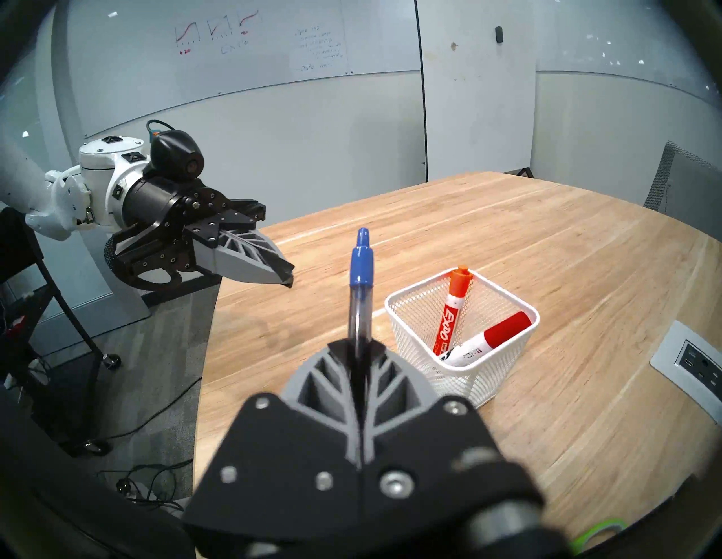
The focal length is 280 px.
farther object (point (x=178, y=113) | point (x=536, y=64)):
Point (x=536, y=64).
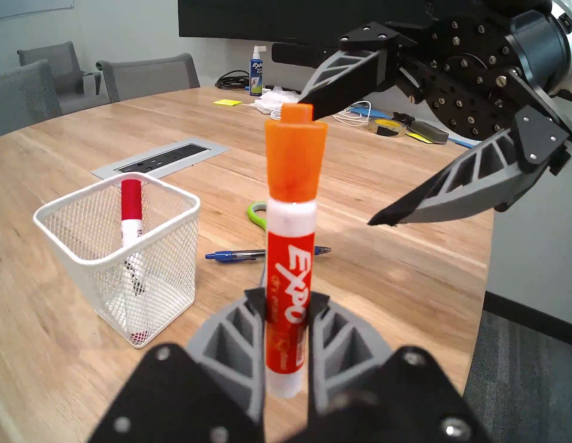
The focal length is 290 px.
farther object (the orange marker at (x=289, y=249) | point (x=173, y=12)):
Point (x=173, y=12).
